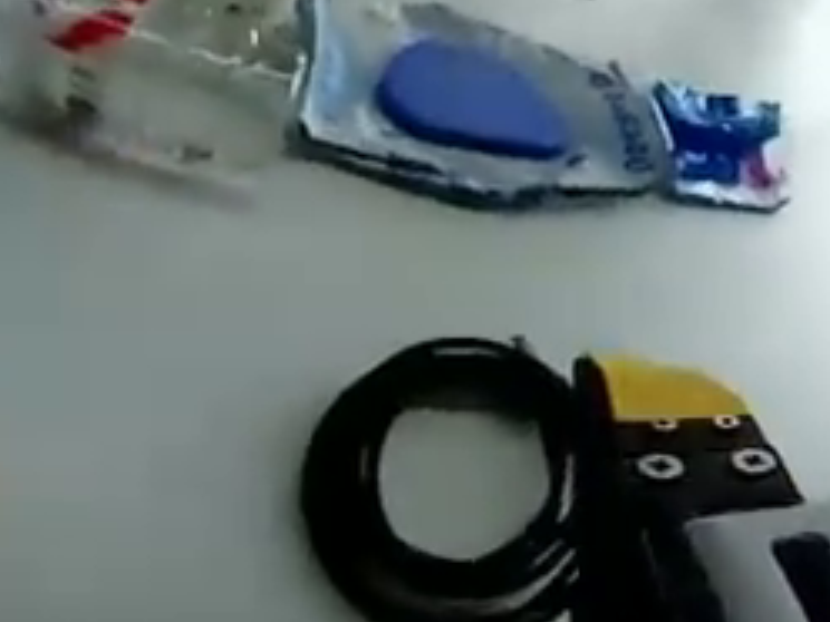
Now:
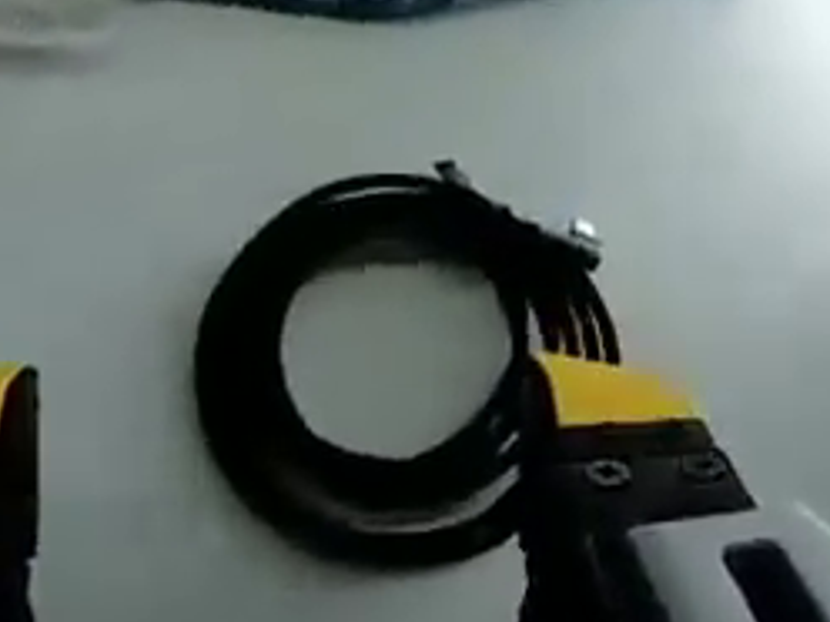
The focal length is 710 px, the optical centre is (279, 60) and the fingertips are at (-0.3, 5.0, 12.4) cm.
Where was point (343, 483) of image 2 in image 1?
[420, 573]
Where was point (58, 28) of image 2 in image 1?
[210, 165]
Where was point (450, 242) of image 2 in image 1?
[511, 401]
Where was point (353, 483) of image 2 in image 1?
[428, 574]
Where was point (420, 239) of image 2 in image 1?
[490, 394]
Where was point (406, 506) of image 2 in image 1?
[469, 598]
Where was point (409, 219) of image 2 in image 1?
[485, 377]
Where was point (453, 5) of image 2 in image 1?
[541, 205]
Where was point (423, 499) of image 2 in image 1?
[482, 593]
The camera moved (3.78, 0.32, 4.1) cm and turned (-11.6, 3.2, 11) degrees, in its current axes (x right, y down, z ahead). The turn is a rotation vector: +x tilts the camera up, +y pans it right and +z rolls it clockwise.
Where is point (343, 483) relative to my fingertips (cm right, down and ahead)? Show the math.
Same point in image 1: (420, 573)
Lens distortion: too large to triangulate
Depth by eye ~ 14.7 cm
Right of the camera ~ 1.5 cm
Down from the camera ~ 10.1 cm
From the fingertips = (right, down, depth) - fingertips = (1.5, 10.1, 14.7) - (-0.3, 5.0, 12.4) = (1.8, 5.1, 2.3) cm
Between the fingers? no
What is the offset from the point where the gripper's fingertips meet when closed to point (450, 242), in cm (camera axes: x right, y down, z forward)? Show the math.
Same point in image 1: (511, 401)
Lens distortion: too large to triangulate
Depth by eye ~ 19.7 cm
Right of the camera ~ 5.0 cm
Down from the camera ~ 5.3 cm
From the fingertips = (right, down, depth) - fingertips = (5.0, 5.3, 19.7) - (-0.3, 5.0, 12.4) = (5.3, 0.3, 7.3) cm
Between the fingers? no
